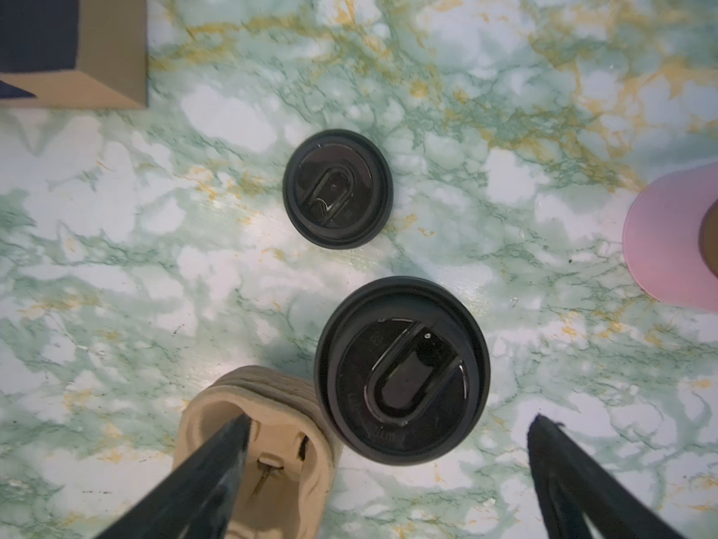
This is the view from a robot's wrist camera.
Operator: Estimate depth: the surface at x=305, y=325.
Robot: 26.6 cm
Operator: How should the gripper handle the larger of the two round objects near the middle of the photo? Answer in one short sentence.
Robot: Grip it gently by opposite sides and keep it level, in case there is liquid in or on it.
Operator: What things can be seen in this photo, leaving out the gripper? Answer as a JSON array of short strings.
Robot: ["large round black lid", "small round black lid", "beige moulded carrier", "pink rounded object with a brown centre", "brown and dark blue box", "marble-patterned surface"]
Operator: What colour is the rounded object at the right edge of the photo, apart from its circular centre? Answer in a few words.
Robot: Pale pink
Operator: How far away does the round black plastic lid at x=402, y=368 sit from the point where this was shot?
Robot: 13.5 cm
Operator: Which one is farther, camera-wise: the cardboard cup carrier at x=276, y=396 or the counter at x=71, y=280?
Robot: the counter
